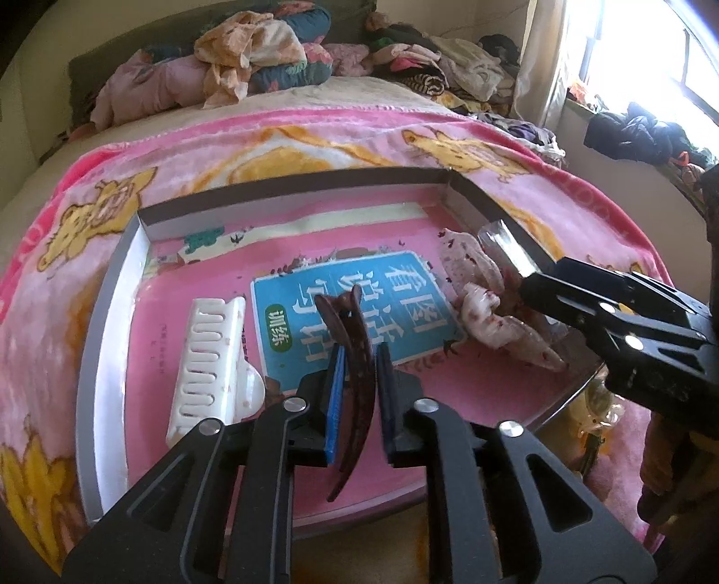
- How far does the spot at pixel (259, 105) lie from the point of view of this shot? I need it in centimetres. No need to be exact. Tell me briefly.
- In this image, the depth of the spot at pixel (259, 105) is roughly 61 cm.
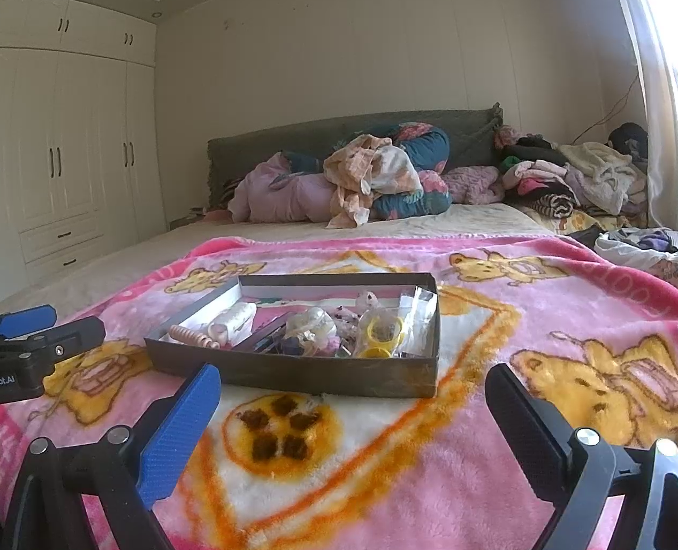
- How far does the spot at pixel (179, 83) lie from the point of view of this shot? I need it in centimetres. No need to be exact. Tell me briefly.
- In this image, the depth of the spot at pixel (179, 83) is roughly 242 cm.
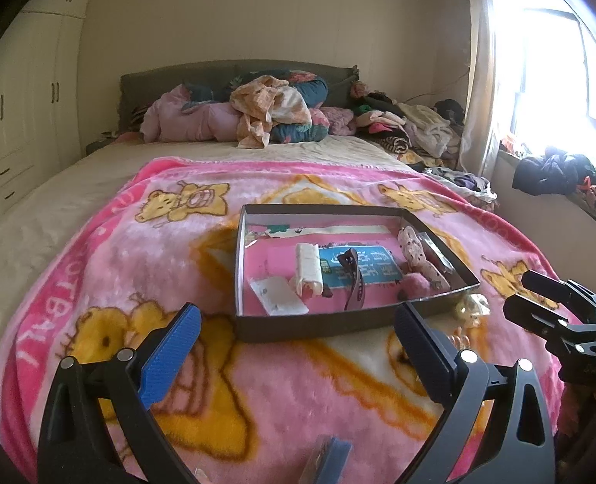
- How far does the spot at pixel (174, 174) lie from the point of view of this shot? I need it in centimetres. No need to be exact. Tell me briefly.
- In this image, the depth of the spot at pixel (174, 174) is roughly 58 cm.
